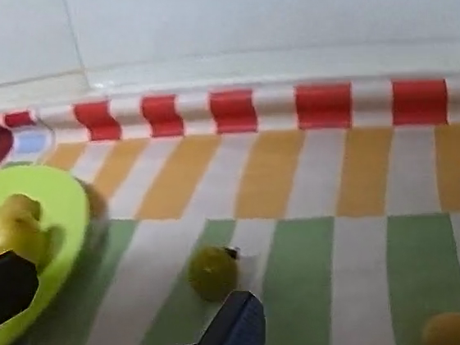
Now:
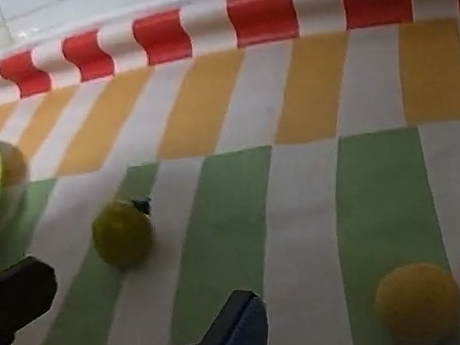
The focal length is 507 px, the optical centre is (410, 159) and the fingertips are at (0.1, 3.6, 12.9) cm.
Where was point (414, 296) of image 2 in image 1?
[450, 334]
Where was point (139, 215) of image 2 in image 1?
[231, 261]
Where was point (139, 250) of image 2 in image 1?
[226, 289]
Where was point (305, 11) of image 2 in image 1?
[360, 106]
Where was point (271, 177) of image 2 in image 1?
[335, 242]
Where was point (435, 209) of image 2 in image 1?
out of view
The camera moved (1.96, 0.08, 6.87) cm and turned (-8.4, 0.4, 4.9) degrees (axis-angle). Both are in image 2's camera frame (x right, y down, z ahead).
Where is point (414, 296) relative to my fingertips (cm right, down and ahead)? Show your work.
In image 1: (450, 334)
Lens distortion: too large to triangulate
Depth by eye ~ 15.1 cm
Right of the camera = (x - centre x) * depth / focal length = (414 - 410) * 15.1 / 507 = 0.1 cm
Down from the camera = (y - centre y) * depth / focal length = (296 - 159) * 15.1 / 507 = 4.1 cm
From the fingertips = (right, down, depth) - fingertips = (0.1, 4.1, 15.1) - (0.1, 3.6, 12.9) = (0.0, 0.5, 2.2) cm
Between the fingers? no
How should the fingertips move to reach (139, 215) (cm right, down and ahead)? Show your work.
In image 1: (231, 261)
Lens distortion: too large to triangulate
Depth by eye ~ 18.9 cm
Right of the camera ~ -11.3 cm
Down from the camera ~ 2.3 cm
From the fingertips = (right, down, depth) - fingertips = (-11.3, 2.3, 18.9) - (0.1, 3.6, 12.9) = (-11.4, -1.3, 6.0) cm
Between the fingers? no
